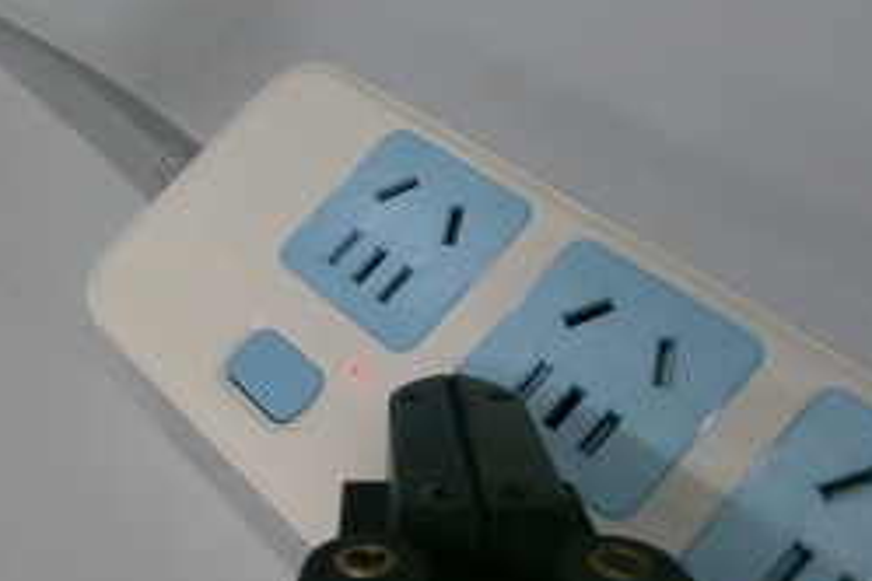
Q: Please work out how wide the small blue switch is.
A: 0.4 in
